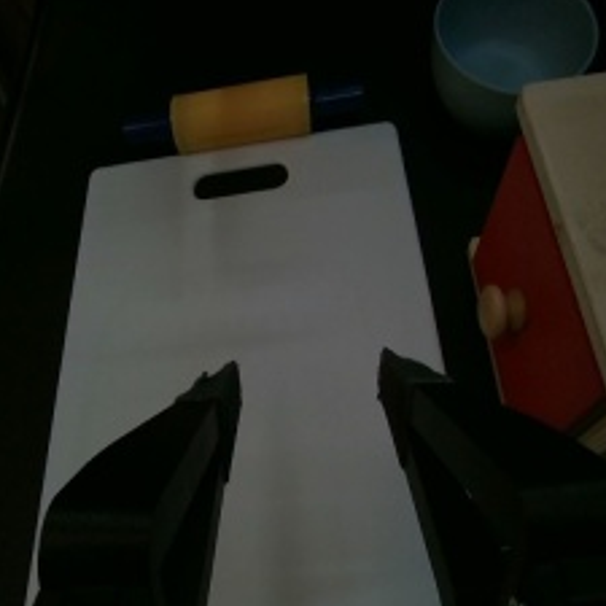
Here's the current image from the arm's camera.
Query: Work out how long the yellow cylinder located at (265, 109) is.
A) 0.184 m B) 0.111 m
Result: B
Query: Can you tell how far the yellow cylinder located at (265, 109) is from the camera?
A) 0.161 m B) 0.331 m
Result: B
